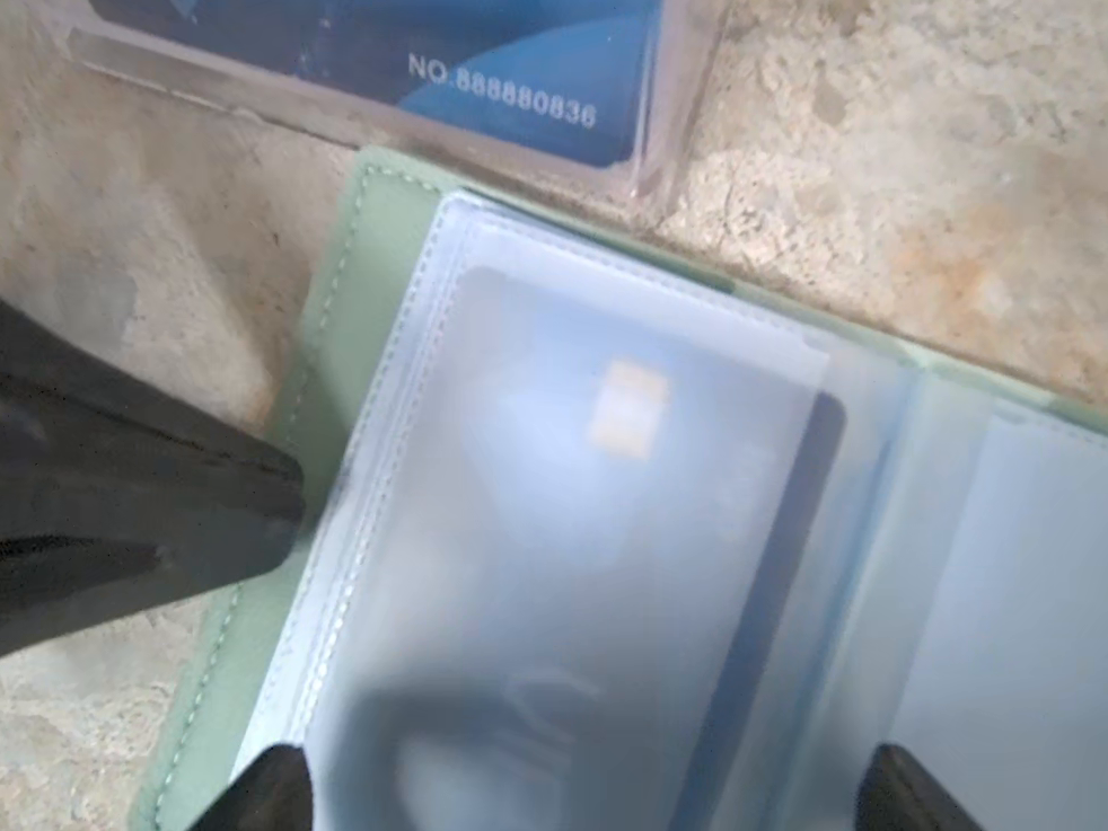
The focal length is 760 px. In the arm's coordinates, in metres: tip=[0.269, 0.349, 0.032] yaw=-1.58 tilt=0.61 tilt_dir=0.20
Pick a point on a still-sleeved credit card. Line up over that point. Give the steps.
Still-sleeved credit card: pixel (580, 520)
Spot straight below the gripper: (566, 771)
Offset right in the image ≈ 0.003 m
Offset up in the image ≈ 0.030 m
Image right, in the arm's axes = (cos(yaw), sin(yaw)) = (cos(-1.58), sin(-1.58)) = (-0.009, -1.000)
Image up, in the arm's axes = (-sin(yaw), cos(yaw)) = (1.000, -0.009)
Move = offset right * image right + offset up * image up = 0.003 * (-0.009, -1.000) + 0.030 * (1.000, -0.009) = (0.030, -0.003) m
Goal = tip + move = (0.269, 0.349) + (0.030, -0.003) = (0.299, 0.346) m
Length of the move = sqrt(0.030^2 + (-0.003)^2) = 0.030 m
Lined up before the move (within 0.02 m)? 0.030 >= 0.02, so no
